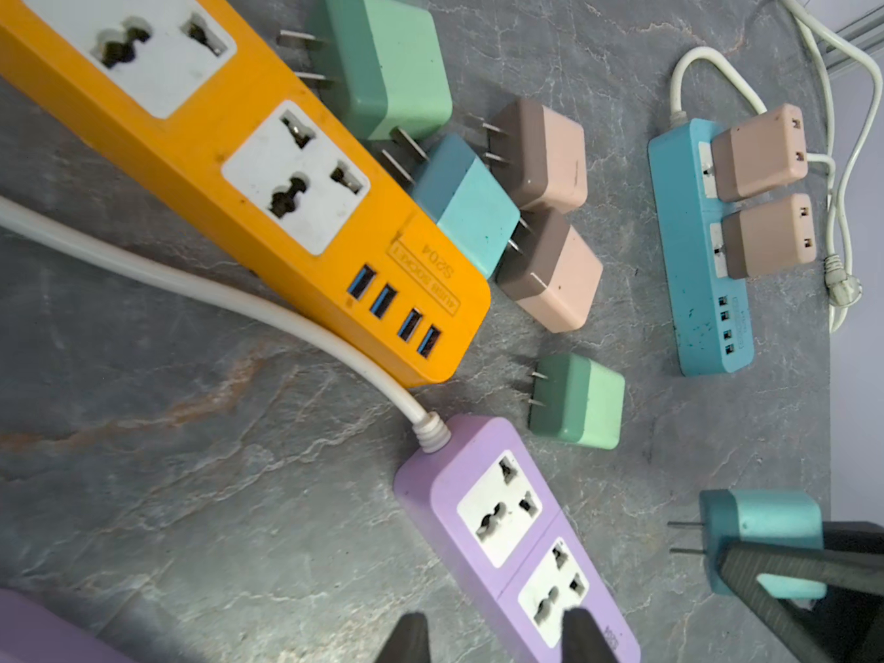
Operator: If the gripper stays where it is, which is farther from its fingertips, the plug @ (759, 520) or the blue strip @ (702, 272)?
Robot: blue strip
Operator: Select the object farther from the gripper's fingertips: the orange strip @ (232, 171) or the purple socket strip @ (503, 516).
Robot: orange strip
